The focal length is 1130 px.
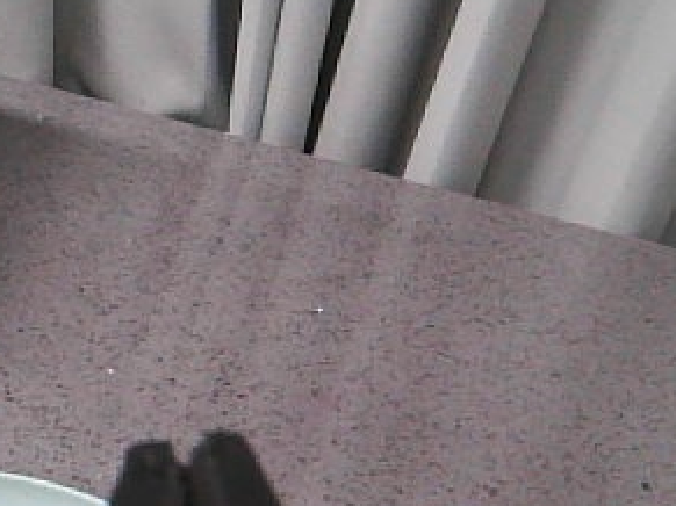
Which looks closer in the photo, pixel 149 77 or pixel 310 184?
pixel 310 184

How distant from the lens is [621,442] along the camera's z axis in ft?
1.678

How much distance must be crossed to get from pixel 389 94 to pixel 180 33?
0.431 feet

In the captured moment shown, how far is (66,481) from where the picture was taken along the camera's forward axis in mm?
395

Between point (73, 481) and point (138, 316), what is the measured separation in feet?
0.360

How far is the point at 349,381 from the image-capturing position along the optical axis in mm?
494

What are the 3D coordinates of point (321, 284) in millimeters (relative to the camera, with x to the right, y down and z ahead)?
(-8, 15, 558)

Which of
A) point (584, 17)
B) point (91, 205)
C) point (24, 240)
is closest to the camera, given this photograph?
point (24, 240)

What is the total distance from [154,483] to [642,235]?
0.654 meters

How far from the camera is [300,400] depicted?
473mm

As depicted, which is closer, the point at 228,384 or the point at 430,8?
the point at 228,384

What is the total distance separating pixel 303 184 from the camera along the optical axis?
64.6 centimetres

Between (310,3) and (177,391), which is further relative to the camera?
(310,3)

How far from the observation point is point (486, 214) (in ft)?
2.208

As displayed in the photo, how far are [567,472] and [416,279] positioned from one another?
0.139 metres

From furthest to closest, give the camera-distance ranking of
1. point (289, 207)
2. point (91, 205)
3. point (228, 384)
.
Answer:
point (289, 207), point (91, 205), point (228, 384)

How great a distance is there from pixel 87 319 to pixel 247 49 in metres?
0.240

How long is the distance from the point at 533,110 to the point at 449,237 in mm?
118

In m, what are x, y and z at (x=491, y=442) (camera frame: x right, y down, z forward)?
(0.062, 0.078, 0.486)

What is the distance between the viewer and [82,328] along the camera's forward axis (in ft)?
1.555

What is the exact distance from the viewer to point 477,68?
0.659 m

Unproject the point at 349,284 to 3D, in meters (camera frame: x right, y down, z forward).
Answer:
(0.005, 0.015, 0.565)

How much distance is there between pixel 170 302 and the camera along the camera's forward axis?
0.508 m
